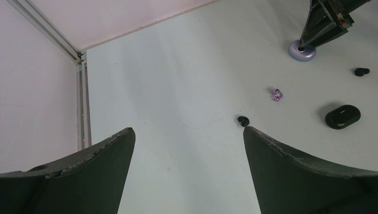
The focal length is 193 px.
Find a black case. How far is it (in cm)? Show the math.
Location: (342, 116)
Edge pixels: (327, 125), (358, 109)
Size in the image = sqrt((358 - 327)^2 + (125 - 109)^2) = 35 px
Physical size: about 6.8 cm
Depth = focal length * physical size / size in the image = 193 * 6.8 / 35 = 37.5 cm
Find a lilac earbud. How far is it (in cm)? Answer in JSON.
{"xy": [276, 94], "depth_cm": 44.6}
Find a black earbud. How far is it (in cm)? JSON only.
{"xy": [243, 120], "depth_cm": 42.5}
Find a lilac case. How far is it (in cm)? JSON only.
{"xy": [302, 50], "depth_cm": 47.1}
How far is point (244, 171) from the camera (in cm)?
38.4
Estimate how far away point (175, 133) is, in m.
0.447
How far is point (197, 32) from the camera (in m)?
0.584
